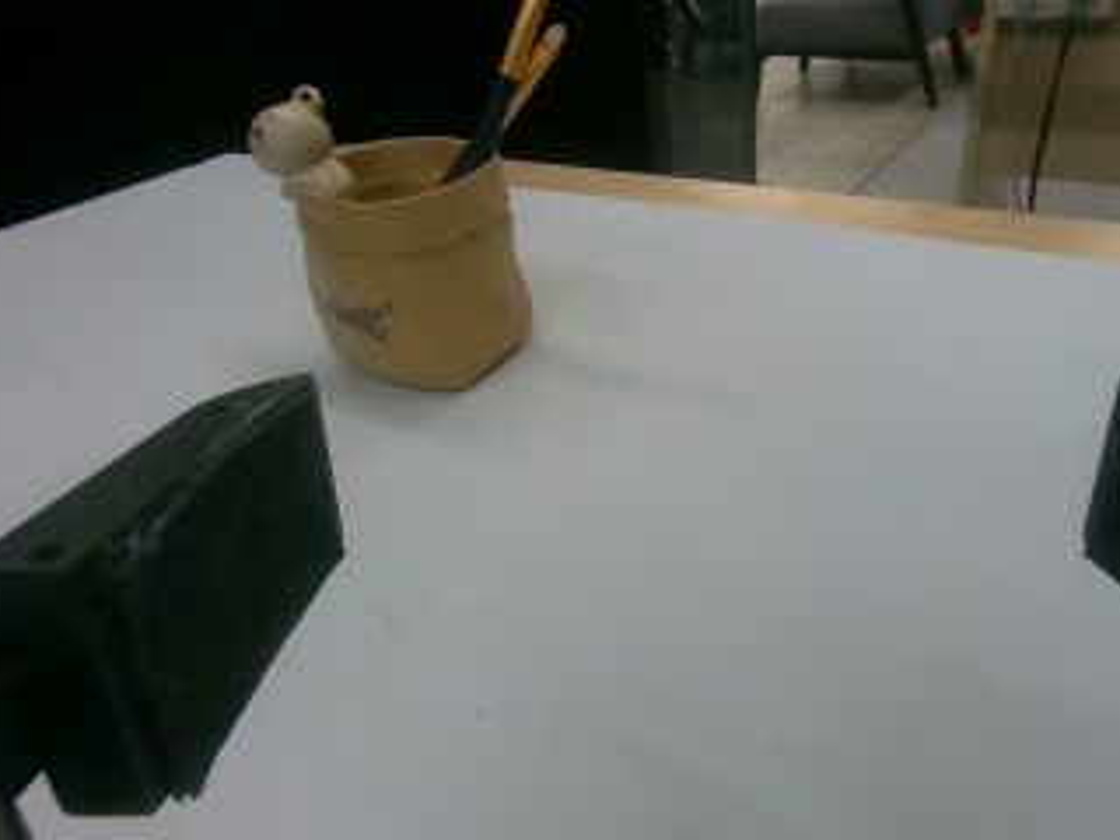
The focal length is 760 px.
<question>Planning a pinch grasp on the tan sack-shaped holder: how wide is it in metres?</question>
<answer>0.075 m, roughly.</answer>
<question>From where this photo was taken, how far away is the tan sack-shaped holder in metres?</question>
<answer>Roughly 0.268 m from the viewpoint.</answer>
